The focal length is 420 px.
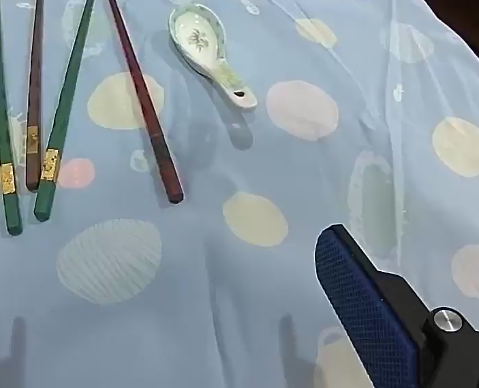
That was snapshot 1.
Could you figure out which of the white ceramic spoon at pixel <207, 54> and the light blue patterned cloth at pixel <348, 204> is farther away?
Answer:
The white ceramic spoon.
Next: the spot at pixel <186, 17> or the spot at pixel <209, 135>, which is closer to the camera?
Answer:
The spot at pixel <209, 135>.
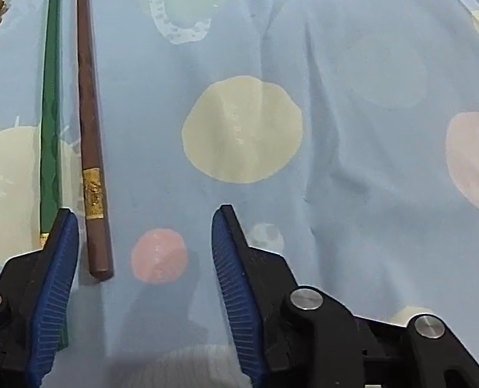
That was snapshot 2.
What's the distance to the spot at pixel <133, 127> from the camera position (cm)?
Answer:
15.9cm.
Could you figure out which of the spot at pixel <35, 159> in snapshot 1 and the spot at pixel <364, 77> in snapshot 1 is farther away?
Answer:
The spot at pixel <364, 77> in snapshot 1.
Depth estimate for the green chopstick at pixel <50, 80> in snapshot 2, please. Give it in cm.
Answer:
16.5cm.
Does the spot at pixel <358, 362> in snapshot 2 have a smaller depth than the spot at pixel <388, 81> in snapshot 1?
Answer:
Yes.
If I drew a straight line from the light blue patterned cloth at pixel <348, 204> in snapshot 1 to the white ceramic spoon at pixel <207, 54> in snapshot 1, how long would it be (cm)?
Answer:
13.3cm.
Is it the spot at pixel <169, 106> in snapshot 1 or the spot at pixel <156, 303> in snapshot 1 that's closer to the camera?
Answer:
The spot at pixel <156, 303> in snapshot 1.
